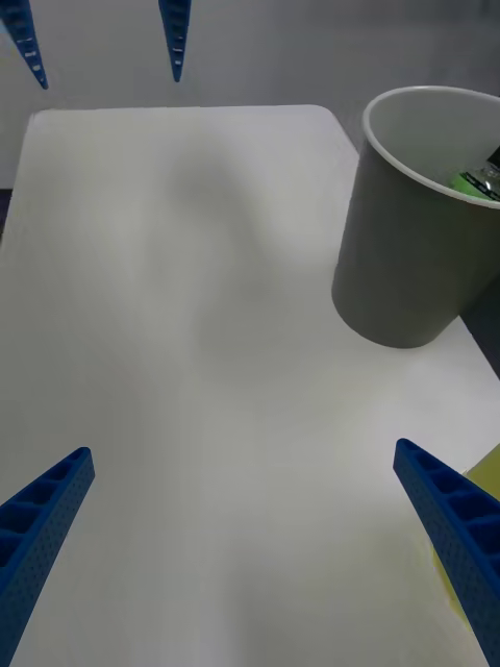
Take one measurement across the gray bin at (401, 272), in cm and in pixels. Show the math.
Actual size ≈ 28.9 cm
Edges: (403, 348), (450, 87)
Apparent size = √((450 - 403)² + (348 - 87)²) = 265 px
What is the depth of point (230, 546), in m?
0.363
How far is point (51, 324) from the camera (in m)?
0.481
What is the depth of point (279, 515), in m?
0.382
